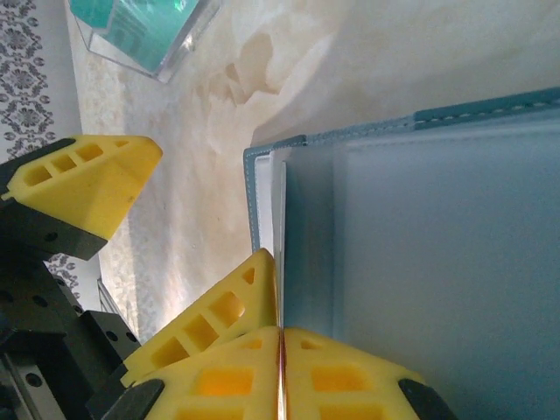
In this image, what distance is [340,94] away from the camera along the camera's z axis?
0.373 feet

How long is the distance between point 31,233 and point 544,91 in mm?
188

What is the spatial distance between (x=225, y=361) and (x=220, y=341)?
0.138 ft

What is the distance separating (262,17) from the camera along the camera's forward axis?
0.463ft

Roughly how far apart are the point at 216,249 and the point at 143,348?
101 mm

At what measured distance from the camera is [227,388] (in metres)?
0.072

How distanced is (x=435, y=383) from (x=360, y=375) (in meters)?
0.033

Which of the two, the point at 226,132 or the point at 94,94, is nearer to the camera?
the point at 226,132

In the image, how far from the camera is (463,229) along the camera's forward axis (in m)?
0.078

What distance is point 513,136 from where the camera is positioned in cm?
6.9

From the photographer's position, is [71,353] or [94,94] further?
[94,94]

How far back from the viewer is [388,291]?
96 mm

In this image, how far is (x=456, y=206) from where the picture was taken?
78mm

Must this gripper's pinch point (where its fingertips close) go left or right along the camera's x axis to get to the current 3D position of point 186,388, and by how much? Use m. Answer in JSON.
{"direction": "left", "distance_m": 0.017}

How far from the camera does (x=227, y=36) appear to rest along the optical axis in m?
0.164

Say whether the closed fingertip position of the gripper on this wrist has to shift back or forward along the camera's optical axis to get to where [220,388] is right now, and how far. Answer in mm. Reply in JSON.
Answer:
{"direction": "back", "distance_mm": 21}

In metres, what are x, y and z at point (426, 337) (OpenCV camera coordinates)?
(0.038, 0.032, 0.088)

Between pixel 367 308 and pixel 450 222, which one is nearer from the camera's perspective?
pixel 450 222

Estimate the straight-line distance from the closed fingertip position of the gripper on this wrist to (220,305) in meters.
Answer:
0.035

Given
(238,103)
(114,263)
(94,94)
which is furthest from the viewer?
(114,263)

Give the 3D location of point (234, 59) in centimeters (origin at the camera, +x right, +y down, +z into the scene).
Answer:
(-2.2, -7.3, 16.2)

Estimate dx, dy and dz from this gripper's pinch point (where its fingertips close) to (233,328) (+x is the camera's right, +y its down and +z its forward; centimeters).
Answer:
(-1.6, 0.3, 2.1)

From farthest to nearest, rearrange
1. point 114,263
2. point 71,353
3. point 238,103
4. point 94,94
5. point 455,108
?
point 114,263 → point 94,94 → point 238,103 → point 71,353 → point 455,108

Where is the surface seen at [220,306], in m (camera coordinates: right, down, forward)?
(-0.021, 0.033, 0.121)

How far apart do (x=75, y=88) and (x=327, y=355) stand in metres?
0.684

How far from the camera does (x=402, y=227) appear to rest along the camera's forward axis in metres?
0.090

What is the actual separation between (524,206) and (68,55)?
0.709 m
